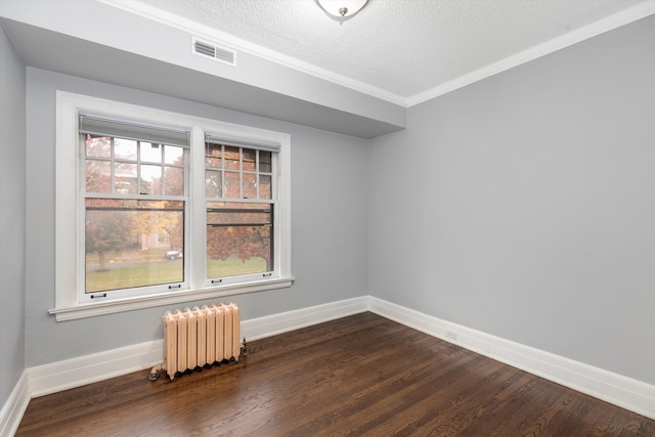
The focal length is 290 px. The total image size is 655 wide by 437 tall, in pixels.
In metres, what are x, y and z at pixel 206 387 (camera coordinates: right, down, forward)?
(-1.01, 1.40, 2.45)

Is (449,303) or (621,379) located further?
(449,303)

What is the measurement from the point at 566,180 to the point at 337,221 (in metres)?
2.52

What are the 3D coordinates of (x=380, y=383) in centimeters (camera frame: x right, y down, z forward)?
(45, 141, 252)

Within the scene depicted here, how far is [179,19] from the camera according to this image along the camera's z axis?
2299 mm

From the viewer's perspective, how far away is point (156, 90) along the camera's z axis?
9.04 feet

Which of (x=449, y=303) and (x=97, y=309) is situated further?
(x=449, y=303)

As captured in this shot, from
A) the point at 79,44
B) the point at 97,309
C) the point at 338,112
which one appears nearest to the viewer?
the point at 79,44

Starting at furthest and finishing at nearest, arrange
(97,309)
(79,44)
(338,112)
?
1. (338,112)
2. (97,309)
3. (79,44)

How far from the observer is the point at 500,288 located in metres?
2.95

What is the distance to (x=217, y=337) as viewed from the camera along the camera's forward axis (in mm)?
2789

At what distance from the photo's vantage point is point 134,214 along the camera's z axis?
113 inches

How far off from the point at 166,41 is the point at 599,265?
3.81 meters

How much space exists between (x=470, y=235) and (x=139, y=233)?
11.2ft

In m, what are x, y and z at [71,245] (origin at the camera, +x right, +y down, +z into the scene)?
(-2.15, 0.22, 2.48)

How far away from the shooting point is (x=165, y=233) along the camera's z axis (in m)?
3.04

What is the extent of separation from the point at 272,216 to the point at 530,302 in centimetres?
286

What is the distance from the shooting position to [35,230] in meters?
2.36

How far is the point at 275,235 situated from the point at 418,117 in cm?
234

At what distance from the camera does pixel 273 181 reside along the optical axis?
369 centimetres

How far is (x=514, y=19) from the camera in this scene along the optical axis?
2297 mm

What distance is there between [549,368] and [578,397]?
0.28 metres

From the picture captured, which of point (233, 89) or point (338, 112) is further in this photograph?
point (338, 112)
